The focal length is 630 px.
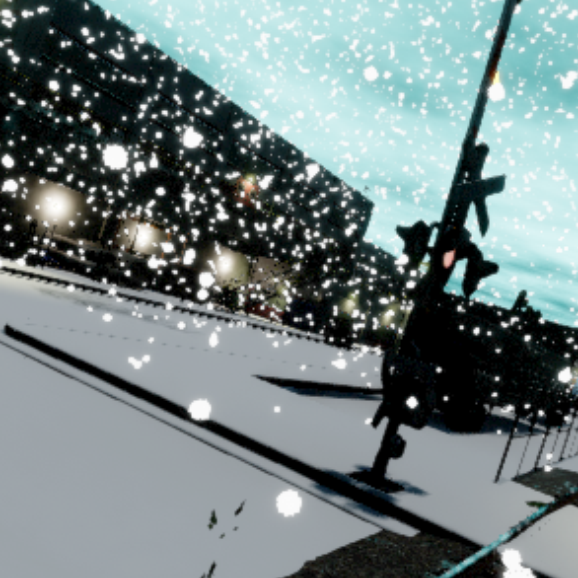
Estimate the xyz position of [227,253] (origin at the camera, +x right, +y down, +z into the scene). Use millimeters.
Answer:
(-4758, -2682, 53772)

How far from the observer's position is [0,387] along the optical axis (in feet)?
31.3

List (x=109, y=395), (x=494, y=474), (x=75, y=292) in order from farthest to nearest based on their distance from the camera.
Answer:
(x=75, y=292), (x=494, y=474), (x=109, y=395)

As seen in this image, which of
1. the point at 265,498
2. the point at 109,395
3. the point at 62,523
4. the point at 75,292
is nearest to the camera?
the point at 62,523

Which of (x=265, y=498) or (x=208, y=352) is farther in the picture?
(x=208, y=352)

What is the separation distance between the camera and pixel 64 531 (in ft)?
17.9

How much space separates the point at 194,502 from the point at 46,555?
7.23 ft

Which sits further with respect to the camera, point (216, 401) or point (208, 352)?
point (208, 352)

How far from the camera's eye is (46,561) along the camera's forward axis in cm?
487

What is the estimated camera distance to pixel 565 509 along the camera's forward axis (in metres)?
11.0

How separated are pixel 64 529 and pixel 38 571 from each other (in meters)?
0.80

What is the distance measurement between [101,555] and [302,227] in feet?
186

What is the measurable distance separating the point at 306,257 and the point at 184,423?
53.1m

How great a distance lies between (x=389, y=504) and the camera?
27.0 feet

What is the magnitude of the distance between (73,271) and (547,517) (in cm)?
3076

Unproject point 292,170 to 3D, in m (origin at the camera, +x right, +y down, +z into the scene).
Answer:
(0.69, -10.29, 57.99)

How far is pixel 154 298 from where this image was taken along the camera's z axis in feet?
113

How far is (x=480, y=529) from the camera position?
8059mm

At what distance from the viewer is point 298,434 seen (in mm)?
10843

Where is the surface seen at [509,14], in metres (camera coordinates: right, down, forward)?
(3.00, -3.63, 8.55)

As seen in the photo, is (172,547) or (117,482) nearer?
(172,547)

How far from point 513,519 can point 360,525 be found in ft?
9.84

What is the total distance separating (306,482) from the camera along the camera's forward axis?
28.7 ft
